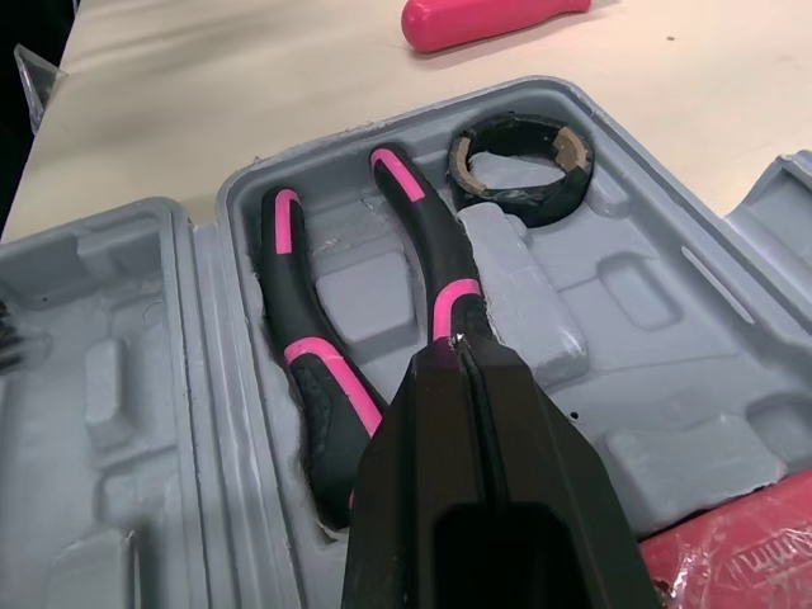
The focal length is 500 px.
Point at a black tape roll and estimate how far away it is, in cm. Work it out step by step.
Location: (509, 133)
Opposite edges: (450, 149), (588, 184)
Size in pixels = sqrt((588 - 450)**2 + (184 - 149)**2) = 142 px
Actual size ~ 4.4 cm
Distance from the camera = focal length * actual size / size in pixels = 500 * 4.4 / 142 = 15.5 cm
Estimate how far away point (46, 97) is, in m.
0.25
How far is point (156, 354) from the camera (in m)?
0.14
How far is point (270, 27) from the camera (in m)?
0.27
